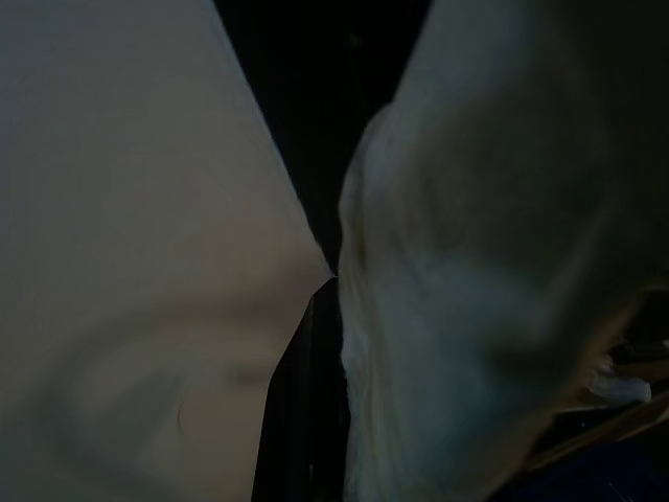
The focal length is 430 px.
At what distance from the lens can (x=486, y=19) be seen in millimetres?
75

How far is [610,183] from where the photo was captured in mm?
74

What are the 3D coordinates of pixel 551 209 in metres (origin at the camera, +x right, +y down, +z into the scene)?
(0.038, -0.007, 0.075)

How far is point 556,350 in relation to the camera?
7.5 centimetres

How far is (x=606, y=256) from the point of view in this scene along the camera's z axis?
0.076 meters

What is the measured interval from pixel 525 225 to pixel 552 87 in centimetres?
2.4

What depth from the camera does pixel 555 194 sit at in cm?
7.4

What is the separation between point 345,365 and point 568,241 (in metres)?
0.045

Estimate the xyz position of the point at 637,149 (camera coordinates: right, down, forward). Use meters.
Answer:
(0.052, -0.018, 0.073)

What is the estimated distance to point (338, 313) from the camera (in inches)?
3.04

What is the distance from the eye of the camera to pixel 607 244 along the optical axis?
2.99 inches

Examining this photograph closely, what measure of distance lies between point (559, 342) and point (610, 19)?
0.181ft

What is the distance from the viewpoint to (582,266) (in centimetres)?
7.6

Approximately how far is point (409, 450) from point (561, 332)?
0.114 feet

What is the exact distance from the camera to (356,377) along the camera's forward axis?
2.79 inches

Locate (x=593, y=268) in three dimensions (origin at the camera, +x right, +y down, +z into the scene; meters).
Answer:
(0.046, 0.003, 0.076)
